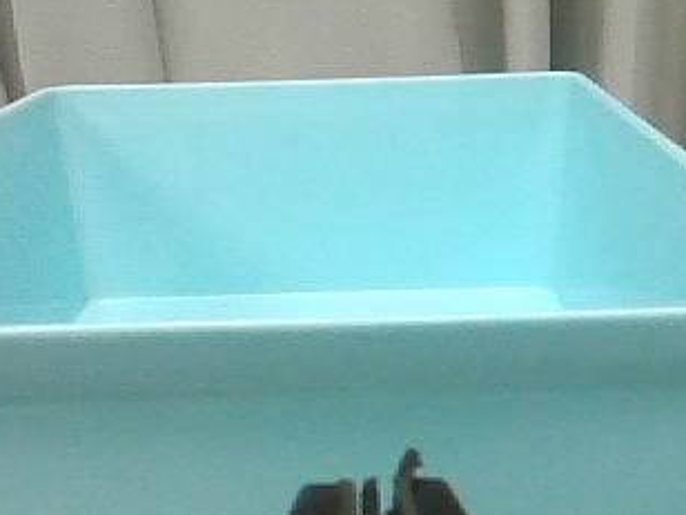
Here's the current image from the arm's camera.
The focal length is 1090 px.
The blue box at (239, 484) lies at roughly 20.0 centimetres from the camera.
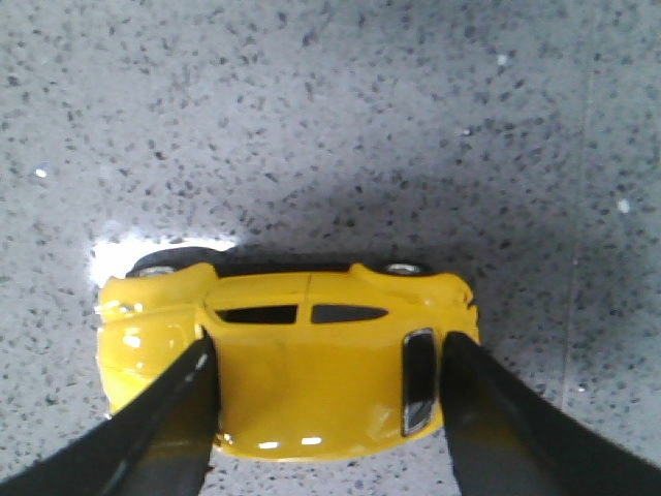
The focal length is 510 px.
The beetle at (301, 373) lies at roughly 11.6 centimetres from the camera.
